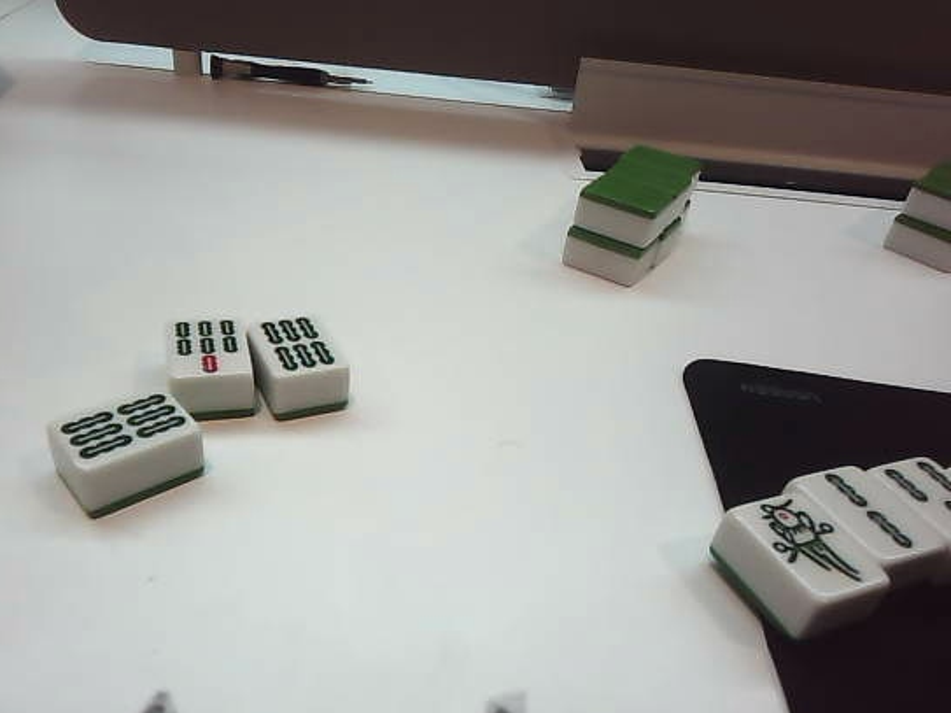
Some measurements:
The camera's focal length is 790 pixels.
the mahjong tile at <123, 451> width, estimated: 5 cm
